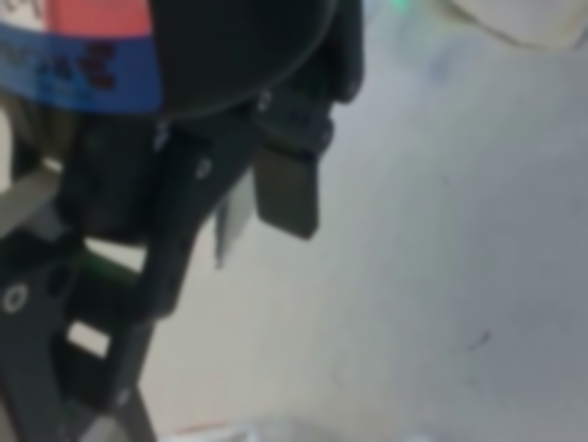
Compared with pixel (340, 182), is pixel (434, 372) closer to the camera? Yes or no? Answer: yes
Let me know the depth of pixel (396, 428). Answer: about 0.383 meters
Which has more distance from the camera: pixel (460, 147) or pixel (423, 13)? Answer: pixel (423, 13)
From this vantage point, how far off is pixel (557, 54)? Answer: about 0.593 meters
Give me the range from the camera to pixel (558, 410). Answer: about 0.383 meters
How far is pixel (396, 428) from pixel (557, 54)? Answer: about 0.344 meters
